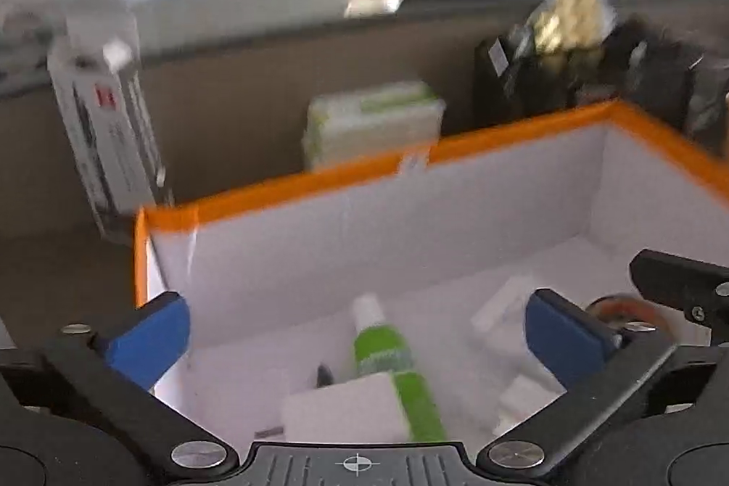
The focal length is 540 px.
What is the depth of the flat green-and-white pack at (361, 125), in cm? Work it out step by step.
True span ~ 10.6 cm
Edges: (304, 135), (443, 112)
Apparent span = sqrt((443 - 304)**2 + (135 - 112)**2) = 141 px
Depth = focal length * true span / apparent span = 540 * 10.6 / 141 = 40.6 cm
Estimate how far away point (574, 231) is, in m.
0.362
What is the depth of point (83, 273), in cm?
36.5
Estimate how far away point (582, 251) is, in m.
0.353
